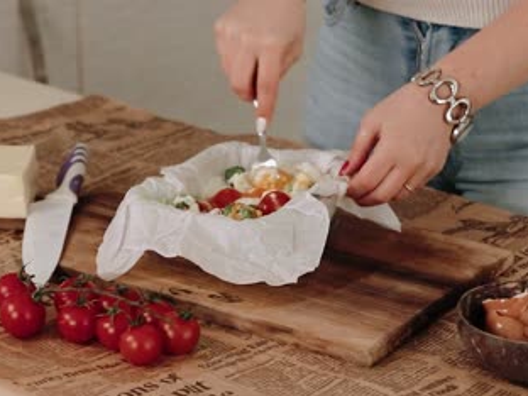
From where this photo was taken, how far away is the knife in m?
2.2m
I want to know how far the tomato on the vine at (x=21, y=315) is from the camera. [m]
2.0m
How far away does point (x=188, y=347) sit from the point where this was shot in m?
2.0m
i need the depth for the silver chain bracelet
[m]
2.1m
